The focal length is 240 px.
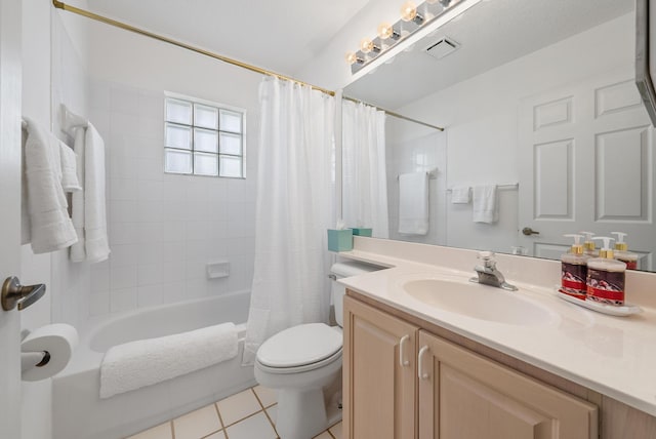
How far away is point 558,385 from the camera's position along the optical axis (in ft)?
1.46

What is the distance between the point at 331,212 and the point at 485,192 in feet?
3.27

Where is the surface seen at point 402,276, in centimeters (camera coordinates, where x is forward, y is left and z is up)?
(99, -30, -23)

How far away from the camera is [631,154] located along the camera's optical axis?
72 centimetres

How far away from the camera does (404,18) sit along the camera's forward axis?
128 centimetres

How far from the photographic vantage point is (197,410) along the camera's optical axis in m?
1.37

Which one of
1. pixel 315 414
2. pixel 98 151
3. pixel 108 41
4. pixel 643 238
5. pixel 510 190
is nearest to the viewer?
pixel 643 238

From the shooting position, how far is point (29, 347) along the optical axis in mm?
726

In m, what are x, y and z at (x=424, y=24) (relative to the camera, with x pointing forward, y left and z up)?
(1.24, -0.50, 1.00)

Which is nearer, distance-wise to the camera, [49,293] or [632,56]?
[632,56]

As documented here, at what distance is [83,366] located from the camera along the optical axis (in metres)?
1.12

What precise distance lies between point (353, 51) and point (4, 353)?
6.70 feet

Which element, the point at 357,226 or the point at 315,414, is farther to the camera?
the point at 357,226

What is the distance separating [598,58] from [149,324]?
281 centimetres

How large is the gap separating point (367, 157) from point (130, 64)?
1.94 meters

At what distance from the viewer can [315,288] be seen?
169cm

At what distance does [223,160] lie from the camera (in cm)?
229

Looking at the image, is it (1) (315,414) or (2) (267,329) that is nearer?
(1) (315,414)

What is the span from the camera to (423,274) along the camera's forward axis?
1024 mm

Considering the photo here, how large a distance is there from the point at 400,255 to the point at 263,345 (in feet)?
2.80

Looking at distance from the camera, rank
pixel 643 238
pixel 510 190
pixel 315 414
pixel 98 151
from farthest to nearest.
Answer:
pixel 98 151 → pixel 315 414 → pixel 510 190 → pixel 643 238

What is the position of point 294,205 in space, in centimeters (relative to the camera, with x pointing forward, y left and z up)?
(162, 22, 9)

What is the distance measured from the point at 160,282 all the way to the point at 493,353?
224cm
